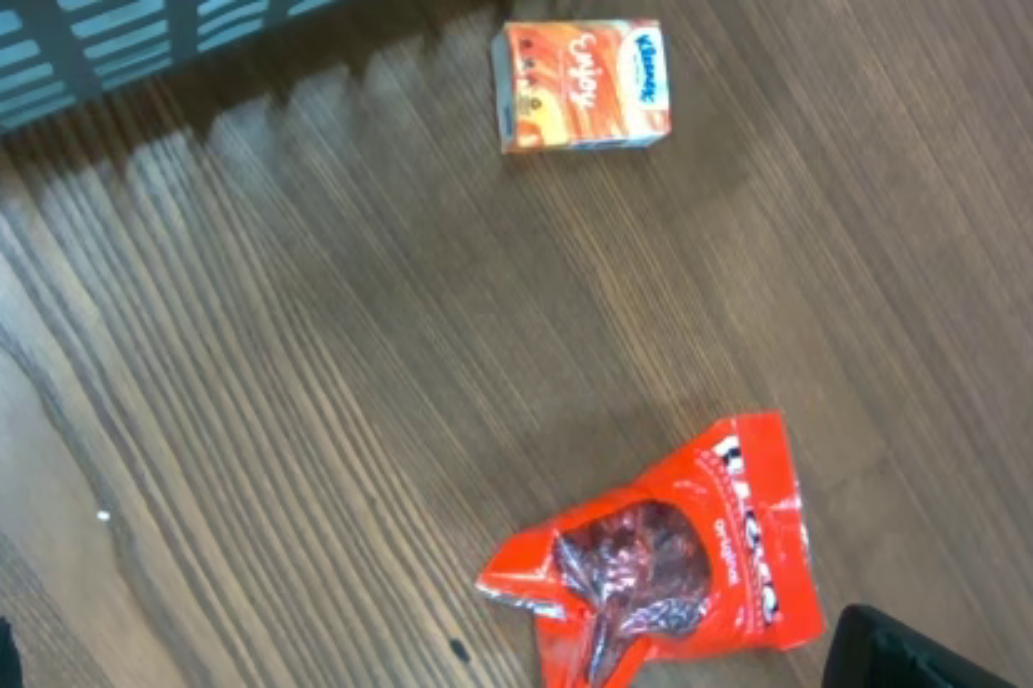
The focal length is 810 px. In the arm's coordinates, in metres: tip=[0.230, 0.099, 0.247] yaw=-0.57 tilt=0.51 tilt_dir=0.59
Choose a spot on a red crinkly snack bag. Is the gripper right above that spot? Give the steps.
Red crinkly snack bag: at (662, 574)
Going straight down, the gripper lands at: (285, 444)
Offset right in the image ≈ 0.157 m
Offset up in the image ≈ -0.052 m
Image right, in the arm's axes = (cos(yaw), sin(yaw)) = (cos(-0.57), sin(-0.57)) = (0.842, -0.540)
Image up, in the arm's axes = (-sin(yaw), cos(yaw)) = (0.540, 0.842)
Move = offset right · image right + offset up · image up = 0.157 · (0.842, -0.540) + (-0.052) · (0.540, 0.842) = (0.104, -0.129) m
New position = tip + move = (0.230, 0.099) + (0.104, -0.129) = (0.334, -0.030) m
Length of the move = √(0.104² + (-0.129)²) = 0.166 m
Lined up (within 0.02 m)? 0.166 ≥ 0.02, so no
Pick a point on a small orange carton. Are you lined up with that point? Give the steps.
Small orange carton: at (580, 68)
Going straight down, the gripper lands at: (285, 444)
Offset right in the image ≈ 0.122 m
Offset up in the image ≈ 0.166 m
Image right, in the arm's axes = (cos(yaw), sin(yaw)) = (cos(-0.57), sin(-0.57)) = (0.842, -0.540)
Image up, in the arm's axes = (-sin(yaw), cos(yaw)) = (0.540, 0.842)
Move = offset right · image right + offset up · image up = 0.122 · (0.842, -0.540) + 0.166 · (0.540, 0.842) = (0.192, 0.074) m
New position = tip + move = (0.230, 0.099) + (0.192, 0.074) = (0.422, 0.173) m
Length of the move = √(0.192² + 0.074²) = 0.206 m
Lined up (within 0.02 m)? 0.206 ≥ 0.02, so no
